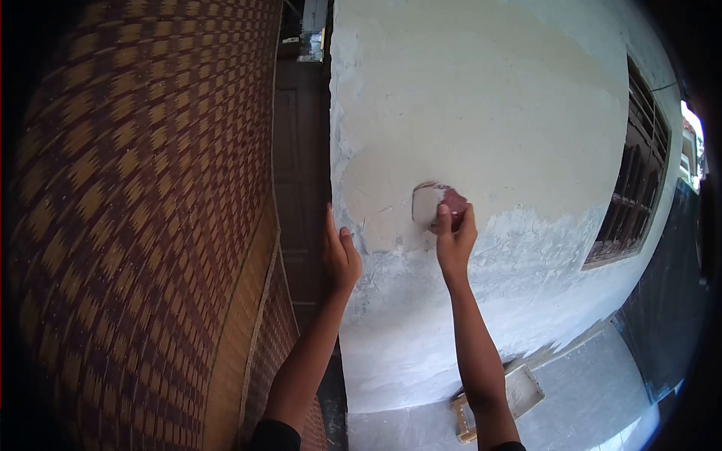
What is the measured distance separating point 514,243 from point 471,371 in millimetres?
334

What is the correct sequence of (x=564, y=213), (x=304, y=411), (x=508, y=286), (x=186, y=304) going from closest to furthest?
(x=186, y=304)
(x=304, y=411)
(x=564, y=213)
(x=508, y=286)

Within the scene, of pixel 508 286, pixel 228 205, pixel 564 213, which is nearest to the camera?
pixel 228 205

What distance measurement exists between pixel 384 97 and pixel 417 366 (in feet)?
3.006

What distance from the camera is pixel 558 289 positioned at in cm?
62.4

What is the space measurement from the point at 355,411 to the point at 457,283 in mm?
1329

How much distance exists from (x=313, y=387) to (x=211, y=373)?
0.614 ft

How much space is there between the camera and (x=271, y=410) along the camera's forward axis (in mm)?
260

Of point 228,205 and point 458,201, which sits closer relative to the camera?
point 228,205

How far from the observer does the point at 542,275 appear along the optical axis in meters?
0.562

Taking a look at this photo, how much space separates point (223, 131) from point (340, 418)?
1.642 m

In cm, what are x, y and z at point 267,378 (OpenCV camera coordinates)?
(-19.7, 31.1, 38.4)

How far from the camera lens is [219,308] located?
9.50 inches

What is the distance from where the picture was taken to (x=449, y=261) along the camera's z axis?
0.351 meters

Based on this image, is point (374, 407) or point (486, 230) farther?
point (374, 407)

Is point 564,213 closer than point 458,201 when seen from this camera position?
No

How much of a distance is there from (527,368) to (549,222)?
982 mm

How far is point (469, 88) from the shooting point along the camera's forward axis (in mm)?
297

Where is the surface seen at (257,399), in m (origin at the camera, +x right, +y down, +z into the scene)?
(-0.194, 0.317, 0.318)

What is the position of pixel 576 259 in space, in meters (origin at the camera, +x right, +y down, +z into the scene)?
(0.783, 0.102, 0.553)

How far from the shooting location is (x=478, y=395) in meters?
0.284

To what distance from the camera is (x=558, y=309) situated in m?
0.708

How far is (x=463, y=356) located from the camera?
32.6 cm
